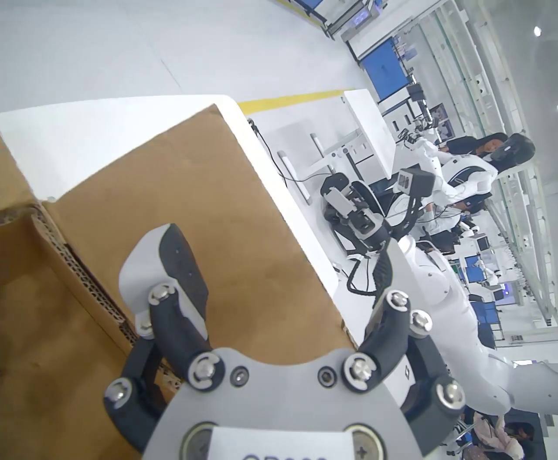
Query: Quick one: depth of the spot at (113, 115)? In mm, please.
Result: 298 millimetres
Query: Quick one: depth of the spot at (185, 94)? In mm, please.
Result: 1203 millimetres
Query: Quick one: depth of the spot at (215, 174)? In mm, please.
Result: 127 millimetres
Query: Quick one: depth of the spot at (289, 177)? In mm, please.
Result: 1744 millimetres
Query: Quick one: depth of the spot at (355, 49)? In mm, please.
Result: 4640 millimetres
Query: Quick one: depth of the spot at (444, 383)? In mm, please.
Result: 62 millimetres
